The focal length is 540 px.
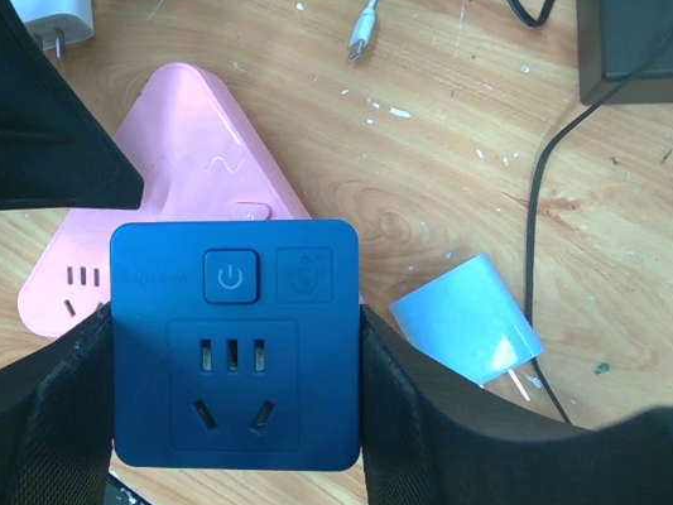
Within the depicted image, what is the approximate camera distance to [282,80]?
0.251 meters

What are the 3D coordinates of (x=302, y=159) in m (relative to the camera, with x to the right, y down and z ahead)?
(-0.016, -0.042, 0.247)

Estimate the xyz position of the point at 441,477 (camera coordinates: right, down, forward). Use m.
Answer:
(0.014, 0.031, 0.076)

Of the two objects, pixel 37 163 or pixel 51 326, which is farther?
pixel 51 326

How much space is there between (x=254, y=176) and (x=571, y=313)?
0.138 m

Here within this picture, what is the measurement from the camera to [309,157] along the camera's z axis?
0.247 metres

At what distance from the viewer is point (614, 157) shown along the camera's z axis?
0.235m

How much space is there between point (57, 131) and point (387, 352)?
0.427ft

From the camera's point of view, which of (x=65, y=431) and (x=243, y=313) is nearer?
(x=65, y=431)

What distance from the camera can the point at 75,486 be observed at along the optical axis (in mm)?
98

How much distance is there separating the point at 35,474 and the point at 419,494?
6.1 centimetres

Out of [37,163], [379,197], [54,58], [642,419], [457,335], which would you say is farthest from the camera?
[54,58]

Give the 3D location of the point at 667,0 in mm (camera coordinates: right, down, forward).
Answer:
(115, -89, 206)

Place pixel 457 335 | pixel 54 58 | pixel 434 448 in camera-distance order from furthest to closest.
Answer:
pixel 54 58 → pixel 457 335 → pixel 434 448

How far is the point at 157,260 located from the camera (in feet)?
0.401

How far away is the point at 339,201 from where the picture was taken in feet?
0.801

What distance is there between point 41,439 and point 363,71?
8.19 inches

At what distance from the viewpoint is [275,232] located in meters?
0.124

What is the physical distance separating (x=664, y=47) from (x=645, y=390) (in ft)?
0.417

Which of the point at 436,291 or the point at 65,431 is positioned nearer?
the point at 65,431

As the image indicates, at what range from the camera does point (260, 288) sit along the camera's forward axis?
0.124 meters

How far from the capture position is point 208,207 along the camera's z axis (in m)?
0.209
